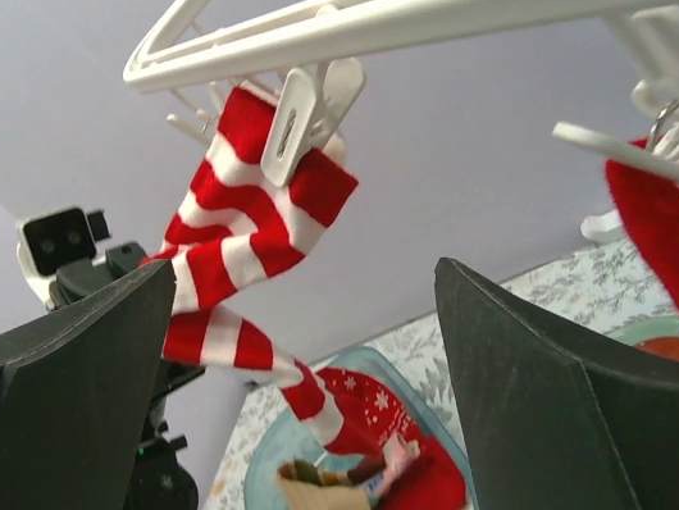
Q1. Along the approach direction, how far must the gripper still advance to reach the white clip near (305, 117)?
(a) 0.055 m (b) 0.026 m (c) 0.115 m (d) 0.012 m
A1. a

